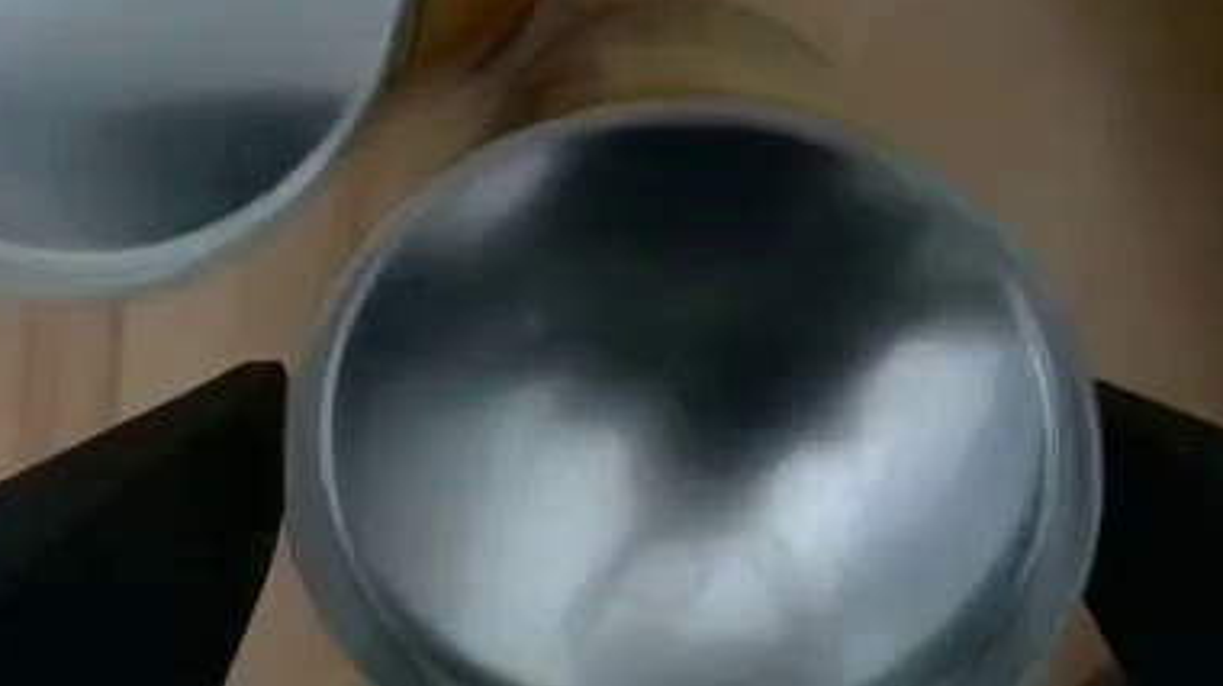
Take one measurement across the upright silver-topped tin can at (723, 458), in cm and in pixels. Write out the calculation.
Physical size ≈ 6.6 cm
Opposite edges: (291, 458), (1095, 458)
Size in the image = 1095 − 291 = 804 px
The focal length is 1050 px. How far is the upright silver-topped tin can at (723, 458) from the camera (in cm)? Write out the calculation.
Distance from the camera = focal length × physical size ÷ size in the image = 1050 × 6.6 ÷ 804 = 8.6 cm
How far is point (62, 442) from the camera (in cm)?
19.8
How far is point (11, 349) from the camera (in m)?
0.193
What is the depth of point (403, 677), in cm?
8.9
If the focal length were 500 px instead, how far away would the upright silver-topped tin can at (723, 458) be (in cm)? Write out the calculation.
Distance from the camera = focal length × physical size ÷ size in the image = 500 × 6.6 ÷ 804 = 4.1 cm
